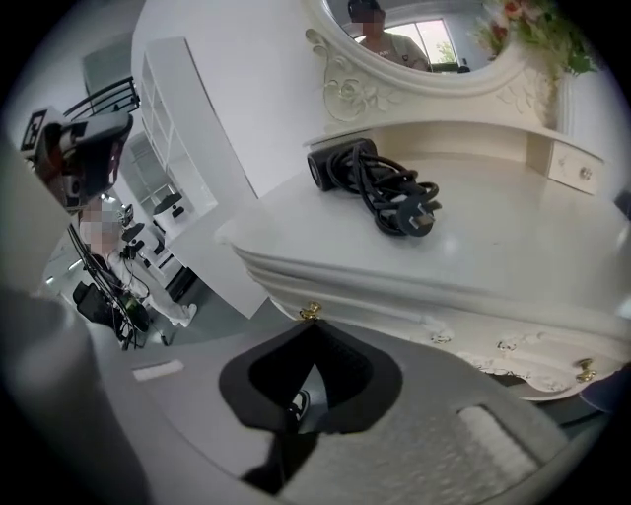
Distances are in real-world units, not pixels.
The straight-line distance between the spot at pixel (347, 160) and the spot at pixel (322, 204) is 7.3 cm.
The spot at pixel (256, 235) and the spot at pixel (370, 200) are 16.8 cm apart.
The distance from the camera to the spot at pixel (347, 160) exceeds that to the spot at pixel (370, 200) by 3.2 cm.
